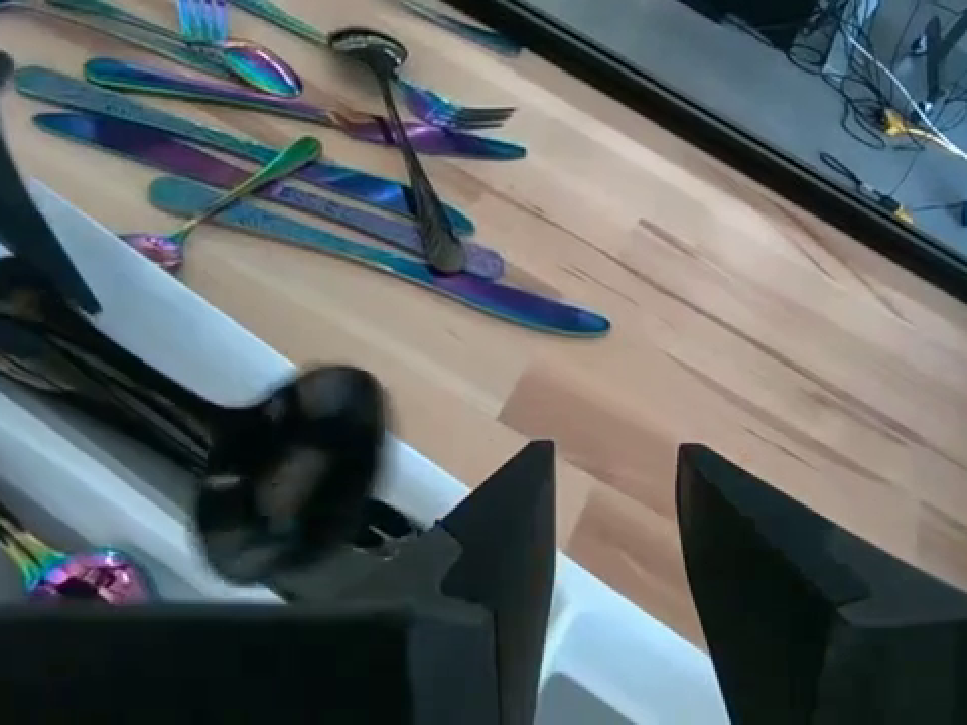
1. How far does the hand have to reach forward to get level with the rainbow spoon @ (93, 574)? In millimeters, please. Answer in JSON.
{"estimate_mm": 68}
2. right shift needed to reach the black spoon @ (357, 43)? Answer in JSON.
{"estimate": false}
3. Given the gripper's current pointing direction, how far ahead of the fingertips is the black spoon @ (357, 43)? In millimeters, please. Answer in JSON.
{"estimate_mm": 342}
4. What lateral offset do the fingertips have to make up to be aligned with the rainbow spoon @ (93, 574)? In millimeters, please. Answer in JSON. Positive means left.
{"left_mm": 154}
